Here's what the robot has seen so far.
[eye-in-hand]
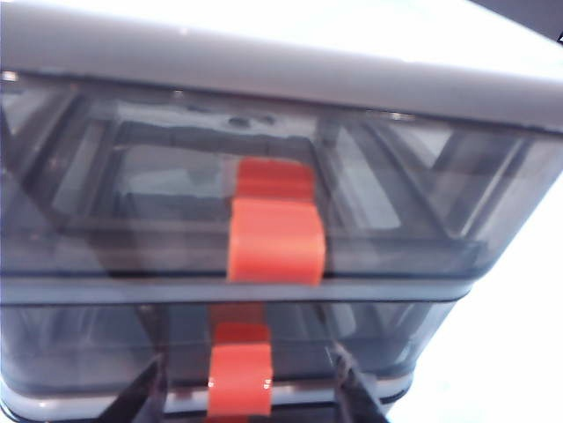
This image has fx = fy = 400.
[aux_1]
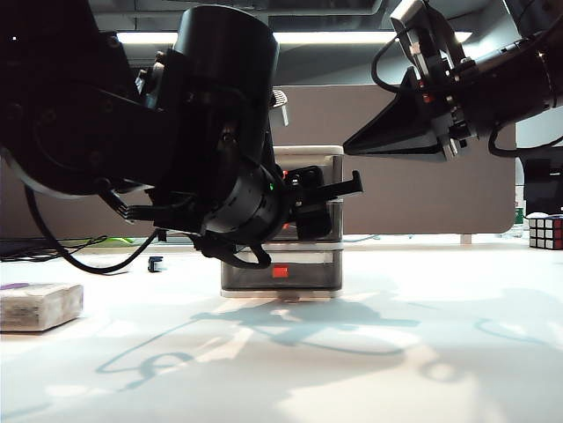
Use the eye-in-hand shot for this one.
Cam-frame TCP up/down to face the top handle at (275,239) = up
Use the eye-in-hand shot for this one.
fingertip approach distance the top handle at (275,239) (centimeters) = 1.5
